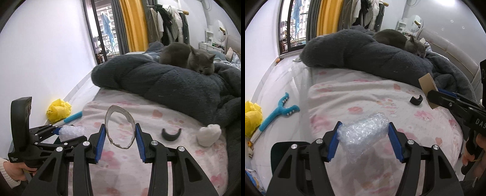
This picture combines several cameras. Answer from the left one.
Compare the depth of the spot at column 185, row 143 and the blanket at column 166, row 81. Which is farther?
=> Looks like the blanket at column 166, row 81.
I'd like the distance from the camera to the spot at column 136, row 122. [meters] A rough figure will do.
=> Roughly 0.24 m.
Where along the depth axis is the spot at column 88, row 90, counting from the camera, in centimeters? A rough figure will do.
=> About 142 cm from the camera.
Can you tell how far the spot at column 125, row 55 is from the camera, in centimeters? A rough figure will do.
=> 32 cm.
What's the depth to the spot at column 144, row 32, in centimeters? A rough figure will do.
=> Around 138 cm.
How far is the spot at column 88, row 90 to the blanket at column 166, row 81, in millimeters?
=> Around 1339 mm.
